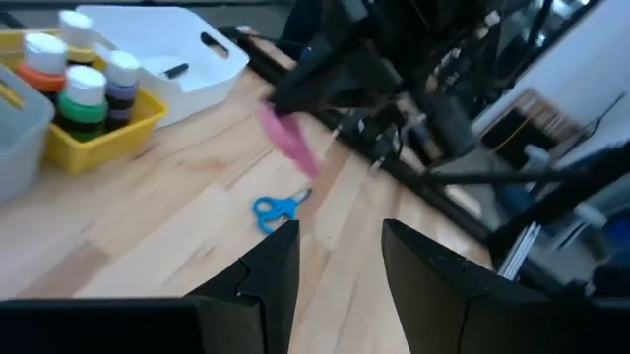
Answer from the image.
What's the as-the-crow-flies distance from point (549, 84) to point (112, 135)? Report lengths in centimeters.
482.4 centimeters
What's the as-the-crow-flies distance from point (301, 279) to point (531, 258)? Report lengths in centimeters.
61.4 centimeters
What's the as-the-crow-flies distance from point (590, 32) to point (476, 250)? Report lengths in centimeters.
429.7 centimeters
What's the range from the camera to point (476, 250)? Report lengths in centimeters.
65.6 centimeters
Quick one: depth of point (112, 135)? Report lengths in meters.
0.293 meters
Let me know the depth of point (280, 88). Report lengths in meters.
0.204 meters
